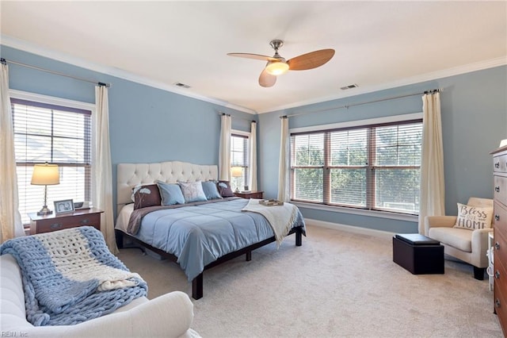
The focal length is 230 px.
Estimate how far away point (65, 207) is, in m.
2.938
